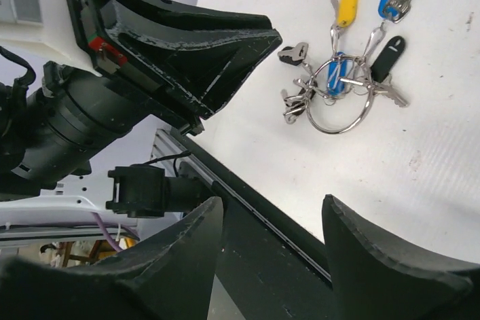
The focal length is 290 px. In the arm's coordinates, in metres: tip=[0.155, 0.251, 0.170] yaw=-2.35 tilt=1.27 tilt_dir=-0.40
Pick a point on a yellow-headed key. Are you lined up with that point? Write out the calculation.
Yellow-headed key: at (350, 13)
Spot straight below the gripper: (413, 210)
Gap right in the picture ≈ -0.042 m
Gap up in the picture ≈ 0.212 m
Picture right, in the arm's axes = (cos(yaw), sin(yaw)) = (cos(-2.35), sin(-2.35)) = (-0.703, -0.711)
Picture up, in the arm's axes = (-sin(yaw), cos(yaw)) = (0.711, -0.703)
Move = gap right × picture right + gap up × picture up = -0.042 × (-0.703, -0.711) + 0.212 × (0.711, -0.703) = (0.180, -0.119) m
Goal = tip + move = (0.155, 0.251) + (0.180, -0.119) = (0.335, 0.132) m
Distance to move = √(0.180² + (-0.119)²) = 0.216 m
Lined up (within 0.02 m)? 0.216 ≥ 0.02, so no
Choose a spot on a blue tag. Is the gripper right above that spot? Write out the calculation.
Blue tag: at (338, 67)
Spot straight below the gripper: (413, 210)
Gap right in the picture ≈ -0.063 m
Gap up in the picture ≈ 0.156 m
Picture right, in the arm's axes = (cos(yaw), sin(yaw)) = (cos(-2.35), sin(-2.35)) = (-0.703, -0.711)
Picture up, in the arm's axes = (-sin(yaw), cos(yaw)) = (0.711, -0.703)
Move = gap right × picture right + gap up × picture up = -0.063 × (-0.703, -0.711) + 0.156 × (0.711, -0.703) = (0.155, -0.065) m
Goal = tip + move = (0.155, 0.251) + (0.155, -0.065) = (0.310, 0.186) m
Distance to move = √(0.155² + (-0.065)²) = 0.168 m
Lined up (within 0.02 m)? 0.168 ≥ 0.02, so no
